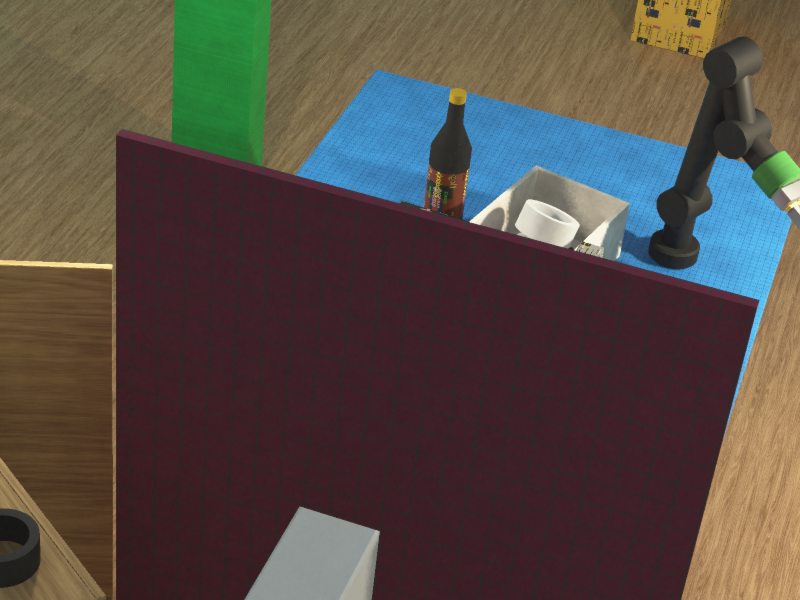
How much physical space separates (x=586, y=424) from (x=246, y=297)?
547 millimetres

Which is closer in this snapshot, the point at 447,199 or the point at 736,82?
the point at 736,82

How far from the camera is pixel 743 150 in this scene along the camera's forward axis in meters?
3.18

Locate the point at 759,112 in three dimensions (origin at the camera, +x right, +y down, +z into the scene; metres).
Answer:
(0.637, -0.332, 3.214)

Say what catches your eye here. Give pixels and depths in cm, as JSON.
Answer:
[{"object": "bottle", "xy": [449, 161], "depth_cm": 329.8}]

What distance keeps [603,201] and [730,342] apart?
0.90 metres

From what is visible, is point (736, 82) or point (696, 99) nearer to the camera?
point (736, 82)

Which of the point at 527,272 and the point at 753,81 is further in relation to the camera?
the point at 753,81

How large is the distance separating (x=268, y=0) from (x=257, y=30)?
0.08 meters

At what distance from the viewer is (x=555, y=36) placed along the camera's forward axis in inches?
216.31

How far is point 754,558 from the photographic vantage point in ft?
12.21

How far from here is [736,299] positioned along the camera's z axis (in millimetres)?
2470

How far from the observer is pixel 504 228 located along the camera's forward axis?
3.39 meters

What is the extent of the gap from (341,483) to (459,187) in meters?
0.70

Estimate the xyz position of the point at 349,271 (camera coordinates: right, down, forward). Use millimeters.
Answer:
(-74, -42, 2655)

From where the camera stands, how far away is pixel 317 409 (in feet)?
9.26

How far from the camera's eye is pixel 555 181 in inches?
134.14

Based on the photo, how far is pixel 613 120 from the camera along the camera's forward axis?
16.788 feet
